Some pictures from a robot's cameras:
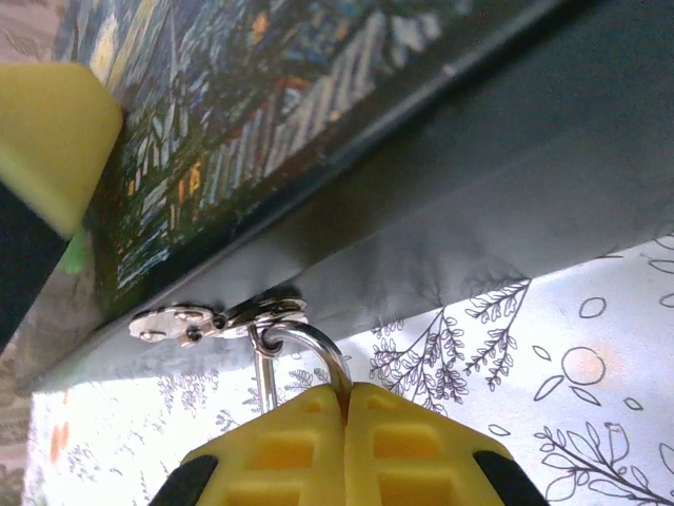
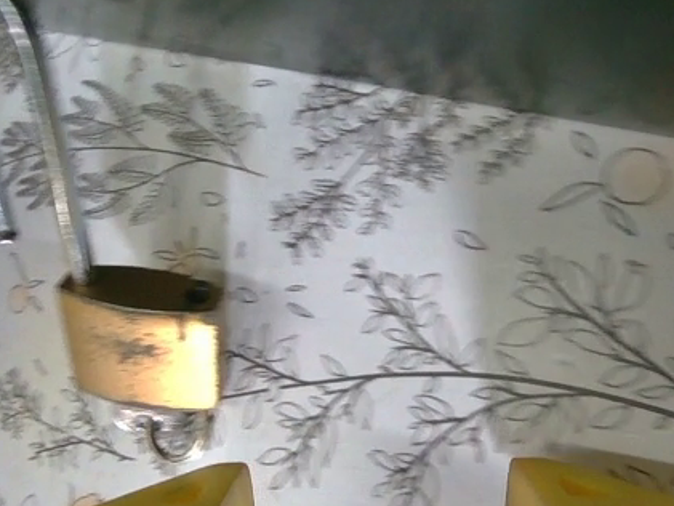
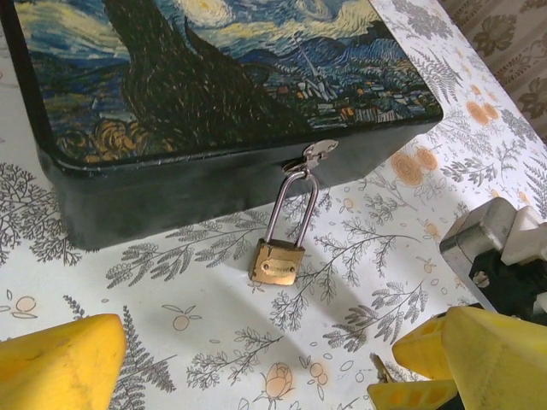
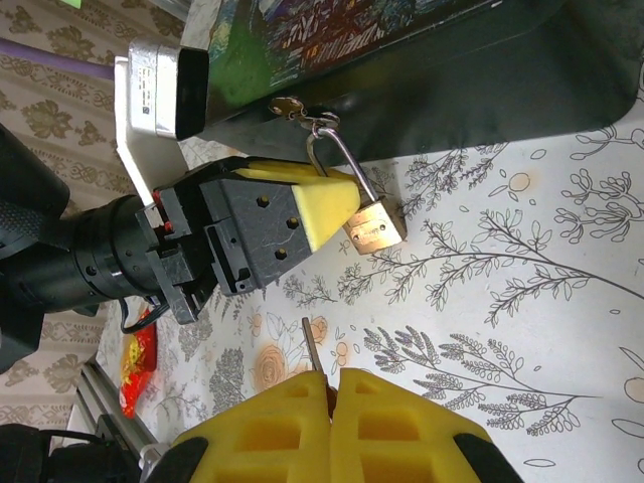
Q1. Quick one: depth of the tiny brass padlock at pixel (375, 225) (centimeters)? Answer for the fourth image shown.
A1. 20.5 centimetres

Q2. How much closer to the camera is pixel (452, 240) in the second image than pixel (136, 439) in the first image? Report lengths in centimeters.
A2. 16.9 centimetres

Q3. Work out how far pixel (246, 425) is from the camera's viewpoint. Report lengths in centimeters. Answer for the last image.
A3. 6.9 centimetres

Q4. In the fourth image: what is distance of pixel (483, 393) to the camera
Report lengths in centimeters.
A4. 16.3 centimetres

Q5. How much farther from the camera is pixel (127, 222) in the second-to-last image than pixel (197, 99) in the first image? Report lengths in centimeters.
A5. 9.4 centimetres

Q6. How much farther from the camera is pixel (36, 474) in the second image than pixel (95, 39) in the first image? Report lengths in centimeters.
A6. 3.4 centimetres

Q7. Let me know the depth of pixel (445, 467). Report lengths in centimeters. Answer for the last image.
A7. 5.7 centimetres

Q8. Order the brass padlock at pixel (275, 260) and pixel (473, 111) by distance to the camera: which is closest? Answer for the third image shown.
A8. the brass padlock at pixel (275, 260)

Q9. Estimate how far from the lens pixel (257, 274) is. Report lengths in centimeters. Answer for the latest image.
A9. 19.8 centimetres

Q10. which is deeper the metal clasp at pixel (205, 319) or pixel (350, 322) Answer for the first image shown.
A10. pixel (350, 322)

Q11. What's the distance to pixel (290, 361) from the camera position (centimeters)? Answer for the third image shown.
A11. 19.8 centimetres

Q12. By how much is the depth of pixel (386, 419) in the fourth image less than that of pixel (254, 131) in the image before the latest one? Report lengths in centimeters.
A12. 8.0 centimetres

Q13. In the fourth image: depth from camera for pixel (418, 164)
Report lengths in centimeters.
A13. 22.0 centimetres

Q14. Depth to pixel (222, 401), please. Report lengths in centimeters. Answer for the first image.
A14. 20.6 centimetres

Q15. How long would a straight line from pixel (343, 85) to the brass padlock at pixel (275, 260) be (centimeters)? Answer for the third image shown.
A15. 11.2 centimetres

